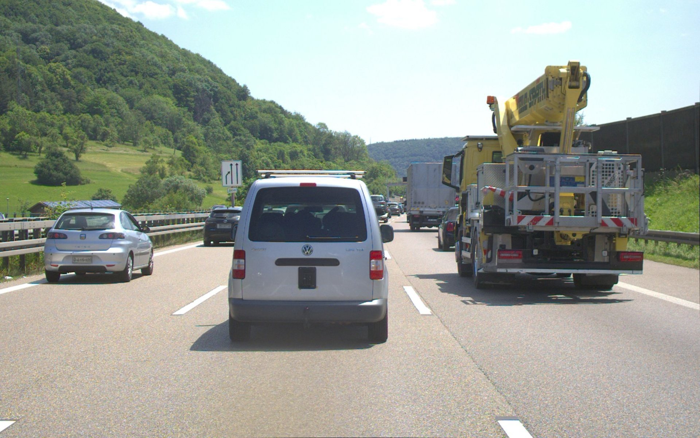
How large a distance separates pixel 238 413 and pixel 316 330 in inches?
143

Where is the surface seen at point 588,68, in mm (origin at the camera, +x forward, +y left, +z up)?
(19562, -3781, 2273)

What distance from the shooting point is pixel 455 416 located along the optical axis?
29.4 feet

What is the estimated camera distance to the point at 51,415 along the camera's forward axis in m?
8.94

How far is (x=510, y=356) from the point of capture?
491 inches

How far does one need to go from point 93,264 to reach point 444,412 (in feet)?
50.2

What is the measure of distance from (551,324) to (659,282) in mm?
8787

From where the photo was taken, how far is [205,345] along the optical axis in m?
13.4

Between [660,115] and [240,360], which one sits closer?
[240,360]

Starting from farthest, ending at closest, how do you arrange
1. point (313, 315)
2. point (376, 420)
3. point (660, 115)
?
1. point (660, 115)
2. point (313, 315)
3. point (376, 420)

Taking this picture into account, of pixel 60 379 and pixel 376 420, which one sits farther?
pixel 60 379

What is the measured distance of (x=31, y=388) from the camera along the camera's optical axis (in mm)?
10251

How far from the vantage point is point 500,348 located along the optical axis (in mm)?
13076

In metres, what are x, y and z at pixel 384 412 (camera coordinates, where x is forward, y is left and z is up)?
(9.11, -0.27, -1.43)

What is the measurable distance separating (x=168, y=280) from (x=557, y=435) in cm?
1701

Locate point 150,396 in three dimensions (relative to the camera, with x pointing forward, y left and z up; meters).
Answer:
(9.91, 1.57, -1.43)

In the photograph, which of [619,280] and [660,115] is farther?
[660,115]

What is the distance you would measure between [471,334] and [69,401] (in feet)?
19.6

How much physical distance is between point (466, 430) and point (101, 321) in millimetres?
8613

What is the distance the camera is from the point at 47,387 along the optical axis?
1028 centimetres

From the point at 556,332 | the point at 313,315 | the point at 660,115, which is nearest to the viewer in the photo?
the point at 313,315

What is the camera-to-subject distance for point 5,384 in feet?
34.2

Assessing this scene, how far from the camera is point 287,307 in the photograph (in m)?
12.8
